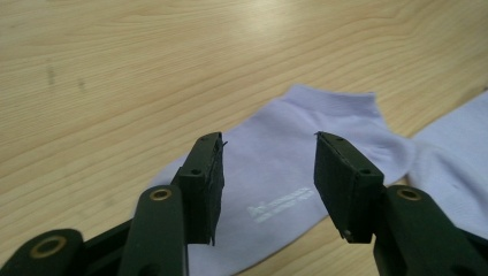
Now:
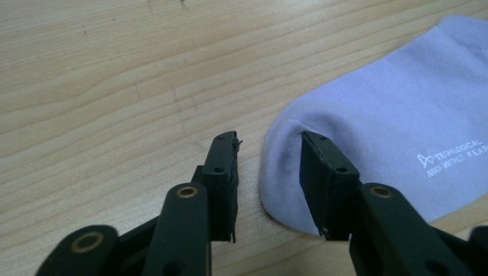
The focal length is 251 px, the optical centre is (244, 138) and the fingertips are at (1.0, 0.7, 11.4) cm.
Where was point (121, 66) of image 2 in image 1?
[19, 149]
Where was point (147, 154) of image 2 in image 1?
[35, 228]
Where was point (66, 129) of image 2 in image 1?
out of view
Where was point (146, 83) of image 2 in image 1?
[42, 162]
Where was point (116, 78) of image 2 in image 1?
[13, 160]
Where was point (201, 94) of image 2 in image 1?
[90, 168]
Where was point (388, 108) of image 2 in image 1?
[241, 166]
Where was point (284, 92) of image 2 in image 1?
[159, 160]
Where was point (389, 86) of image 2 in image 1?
[243, 147]
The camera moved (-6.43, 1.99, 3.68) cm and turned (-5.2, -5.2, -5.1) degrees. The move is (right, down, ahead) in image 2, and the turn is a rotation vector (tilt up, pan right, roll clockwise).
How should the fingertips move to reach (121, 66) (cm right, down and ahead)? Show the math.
Same point in image 1: (19, 149)
Lens distortion: small
With the camera's turn undone = (19, 149) rotated by (5.2, 5.2, 5.1) degrees = (57, 109)
Shift in x = 57 - 121 = -64 px
Pixels from centre = 57 - 244 = -187 px
Depth = (focal length * move right - pixels from centre * move ahead) / shift = (251 * (-6.43) - (-187) * 3.68) / (-64) = (-1613.93 - (-688.16)) / (-64) = -925.77 / (-64) = 14.5 cm
Right of the camera = (x - centre x) * depth / focal length = (121 - 244) * 14.5 / 251 = -7.1 cm
Down from the camera = (y - centre y) * depth / focal length = (66 - 138) * 14.5 / 251 = -4.2 cm
Offset = (right, down, depth) - fingertips = (-7.1, -4.2, 14.5) - (1.0, 0.7, 11.4) = (-8.1, -4.9, 3.1) cm
If I closed now, would that point be between the fingertips? no
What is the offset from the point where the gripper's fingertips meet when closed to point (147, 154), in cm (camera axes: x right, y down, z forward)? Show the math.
Same point in image 1: (35, 228)
Lens distortion: small
With the camera's turn undone = (35, 228) rotated by (5.2, 5.2, 5.1) degrees = (70, 182)
Shift in x = 70 - 147 = -77 px
Pixels from centre = 70 - 244 = -174 px
Depth = (focal length * move right - pixels from centre * move ahead) / shift = (251 * (-6.43) - (-174) * 3.68) / (-77) = (-1613.93 - (-640.32)) / (-77) = -973.61 / (-77) = 12.6 cm
Right of the camera = (x - centre x) * depth / focal length = (147 - 244) * 12.6 / 251 = -4.9 cm
Down from the camera = (y - centre y) * depth / focal length = (154 - 138) * 12.6 / 251 = 0.8 cm
Offset = (right, down, depth) - fingertips = (-4.9, 0.8, 12.6) - (1.0, 0.7, 11.4) = (-5.9, 0.1, 1.2) cm
If I closed now, would that point be between the fingertips? no
